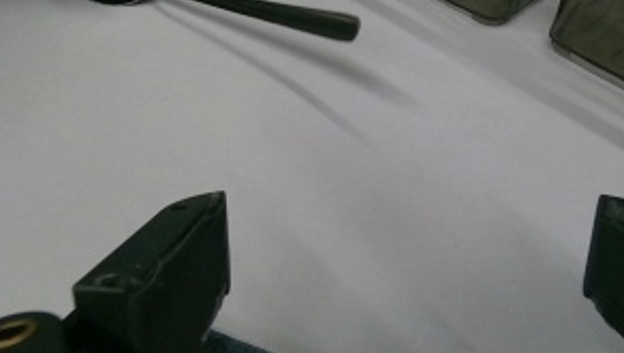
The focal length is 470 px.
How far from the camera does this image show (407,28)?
216 millimetres

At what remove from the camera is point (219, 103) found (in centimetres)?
19.6

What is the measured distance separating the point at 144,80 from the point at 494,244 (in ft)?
0.527

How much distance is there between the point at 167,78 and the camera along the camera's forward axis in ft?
0.690

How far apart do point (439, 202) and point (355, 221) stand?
0.029 meters

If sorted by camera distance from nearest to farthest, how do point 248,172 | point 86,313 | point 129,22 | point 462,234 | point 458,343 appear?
point 86,313 < point 458,343 < point 462,234 < point 248,172 < point 129,22

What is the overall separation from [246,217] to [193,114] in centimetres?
5.8

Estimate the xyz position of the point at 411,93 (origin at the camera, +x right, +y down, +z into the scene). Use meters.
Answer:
(0.041, -0.034, 0.189)

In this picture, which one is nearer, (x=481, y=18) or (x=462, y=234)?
(x=462, y=234)

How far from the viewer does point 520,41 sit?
0.203 m

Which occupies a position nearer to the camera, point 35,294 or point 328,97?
point 35,294

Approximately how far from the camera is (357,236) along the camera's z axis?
0.492 feet

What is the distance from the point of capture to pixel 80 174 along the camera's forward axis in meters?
0.180

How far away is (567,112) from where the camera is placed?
17.4 centimetres

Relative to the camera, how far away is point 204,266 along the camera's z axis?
8.4 cm

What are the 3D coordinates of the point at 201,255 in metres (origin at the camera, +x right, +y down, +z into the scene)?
(-0.019, 0.014, 0.083)

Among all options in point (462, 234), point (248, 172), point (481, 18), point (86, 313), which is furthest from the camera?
point (481, 18)

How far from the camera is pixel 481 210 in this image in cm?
15.1

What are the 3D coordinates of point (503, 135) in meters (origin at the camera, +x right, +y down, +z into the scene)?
(0.073, -0.015, 0.171)

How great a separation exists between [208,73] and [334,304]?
0.122m

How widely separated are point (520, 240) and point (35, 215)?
0.164m

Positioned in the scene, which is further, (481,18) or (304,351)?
(481,18)

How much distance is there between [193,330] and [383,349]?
6.5cm
